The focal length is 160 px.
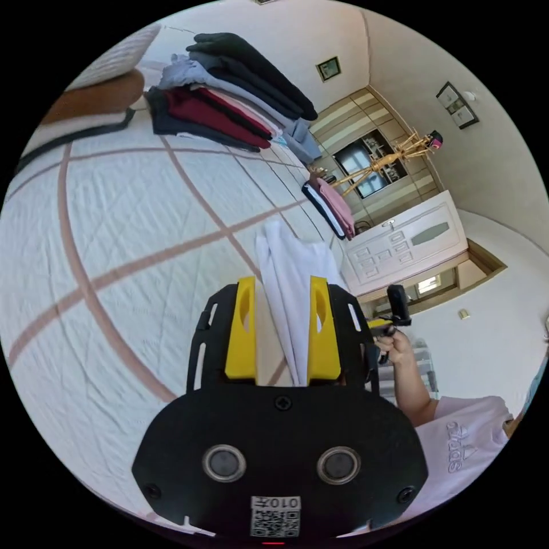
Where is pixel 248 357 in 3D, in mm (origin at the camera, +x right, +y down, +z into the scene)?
(-13, 35, 69)

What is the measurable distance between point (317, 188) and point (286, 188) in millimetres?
188

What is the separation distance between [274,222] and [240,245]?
12.0 cm

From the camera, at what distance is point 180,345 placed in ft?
0.40

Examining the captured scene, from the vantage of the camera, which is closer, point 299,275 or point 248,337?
point 248,337

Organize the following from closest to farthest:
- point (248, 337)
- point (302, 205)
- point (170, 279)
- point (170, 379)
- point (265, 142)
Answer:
point (248, 337) < point (170, 379) < point (170, 279) < point (265, 142) < point (302, 205)

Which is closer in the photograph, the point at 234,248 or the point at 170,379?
the point at 170,379

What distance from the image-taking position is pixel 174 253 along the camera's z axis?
5.89 inches

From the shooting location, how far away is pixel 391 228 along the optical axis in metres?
1.77

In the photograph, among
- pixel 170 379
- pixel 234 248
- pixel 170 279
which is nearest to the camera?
pixel 170 379

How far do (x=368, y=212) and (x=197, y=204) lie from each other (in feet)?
12.30

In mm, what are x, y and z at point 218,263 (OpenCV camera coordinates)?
(-70, -21, 187)

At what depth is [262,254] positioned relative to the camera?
0.833 feet

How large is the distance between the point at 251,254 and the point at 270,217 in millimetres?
129

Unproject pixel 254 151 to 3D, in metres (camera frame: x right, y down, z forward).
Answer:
(-0.067, -0.389, 0.389)

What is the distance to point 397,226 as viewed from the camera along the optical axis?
67.42 inches

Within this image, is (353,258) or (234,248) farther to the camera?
(353,258)

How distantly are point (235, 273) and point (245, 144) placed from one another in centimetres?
38.9

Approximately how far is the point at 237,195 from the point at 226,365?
0.28 metres

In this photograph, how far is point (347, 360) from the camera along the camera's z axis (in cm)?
6.5

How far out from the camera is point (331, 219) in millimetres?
643

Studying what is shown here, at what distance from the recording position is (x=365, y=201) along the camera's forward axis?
114.85 inches

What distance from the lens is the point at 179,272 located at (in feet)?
0.48
